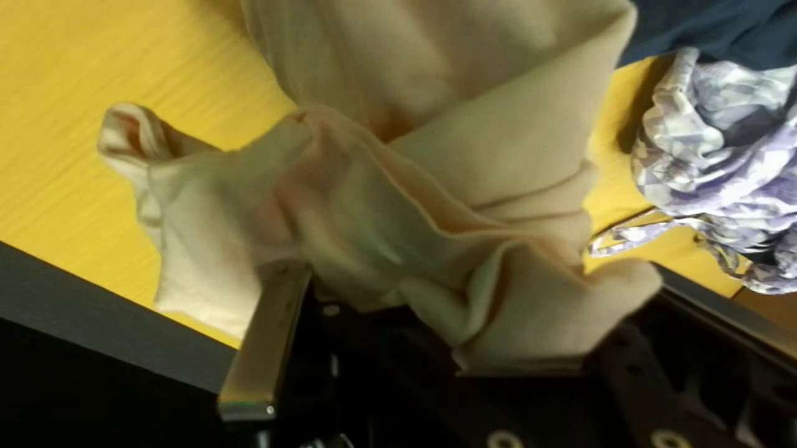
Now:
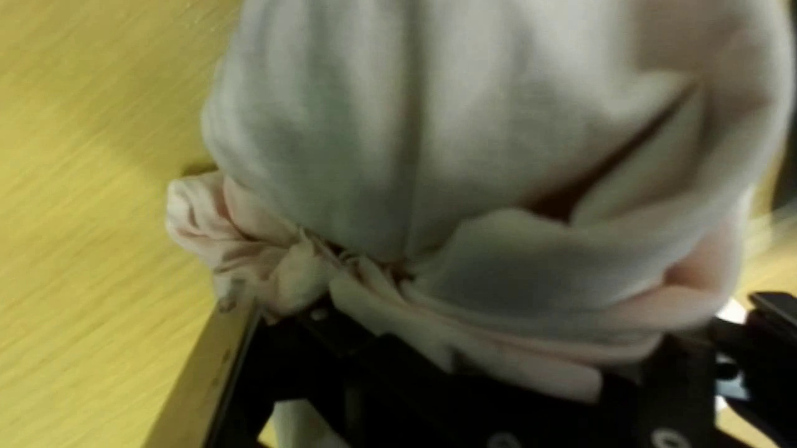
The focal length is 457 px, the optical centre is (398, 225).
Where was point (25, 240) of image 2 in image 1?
[108, 39]
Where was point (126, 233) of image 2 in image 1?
[176, 36]
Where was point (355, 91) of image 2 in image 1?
out of view
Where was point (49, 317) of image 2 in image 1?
[127, 95]
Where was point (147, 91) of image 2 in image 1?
out of view
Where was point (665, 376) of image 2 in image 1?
on the gripper
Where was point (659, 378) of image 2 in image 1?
on the gripper
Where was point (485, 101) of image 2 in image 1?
out of view
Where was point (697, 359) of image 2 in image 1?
on the gripper
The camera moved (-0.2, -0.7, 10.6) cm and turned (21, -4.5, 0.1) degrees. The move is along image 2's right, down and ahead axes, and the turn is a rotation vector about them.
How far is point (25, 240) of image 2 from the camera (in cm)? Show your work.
In image 1: (108, 39)
Lens distortion: small
Corrected for the turn = (108, 39) rotated by (-21, 4.5, -0.1) degrees = (174, 220)
Shift in x = 174 − 25 = 149 px
Pixels from centre = 174 − 398 = -224 px
Depth = (focal length × move right − pixels from centre × move ahead) / shift = (457 × (-0.2) − (-224) × 10.6) / 149 = (-91.4 − (-2374.4)) / 149 = 2283 / 149 = 15.3 cm
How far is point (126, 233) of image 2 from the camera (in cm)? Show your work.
In image 1: (176, 36)
Lens distortion: small
Corrected for the turn = (176, 36) rotated by (-21, 4.5, -0.1) degrees = (233, 217)
Shift in x = 233 − 126 = 107 px
Pixels from centre = 233 − 398 = -165 px
Depth = (focal length × move right − pixels from centre × move ahead) / shift = (457 × (-0.2) − (-165) × 10.6) / 107 = (-91.4 − (-1749)) / 107 = 1657.6 / 107 = 15.5 cm
